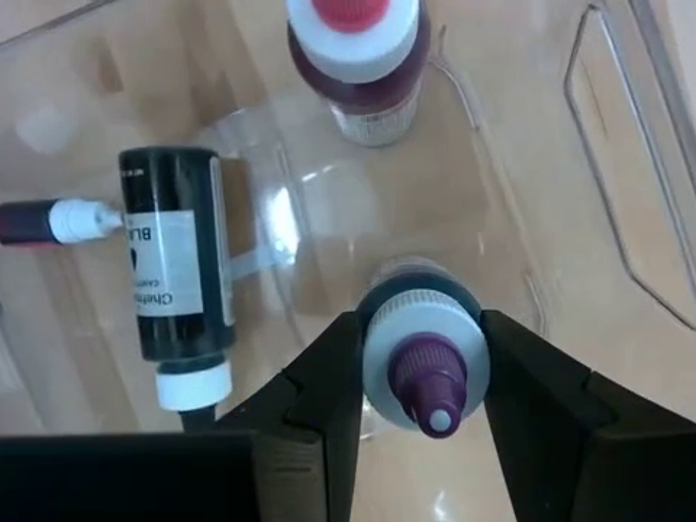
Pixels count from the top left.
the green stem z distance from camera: can't see any green stem
the red-capped bottle depth: 9.6 centimetres
pixel of the purple cap: (422, 361)
the surface at (515, 451) distance from lens: 8.1 centimetres
pixel of the dark bottle: (174, 276)
the surface at (564, 203) depth from viewpoint: 18.9 centimetres
